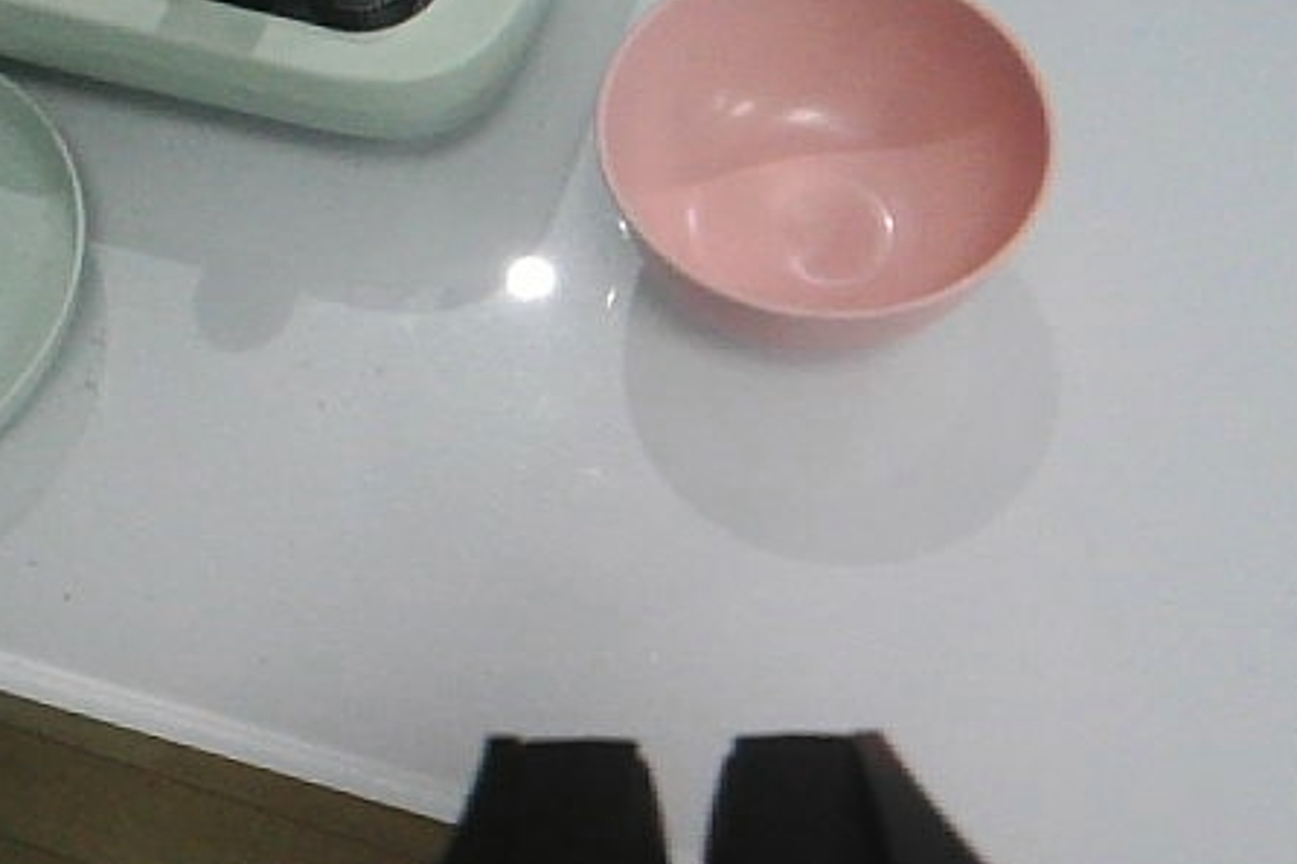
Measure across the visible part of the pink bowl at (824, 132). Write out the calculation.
True size ≈ 13.1 cm
Edges: (601, 117), (1049, 163)
Size in the image = √((1049 − 601)² + (163 − 117)²) = 450 px
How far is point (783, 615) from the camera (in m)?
0.414
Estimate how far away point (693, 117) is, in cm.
46.8
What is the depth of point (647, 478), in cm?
43.3
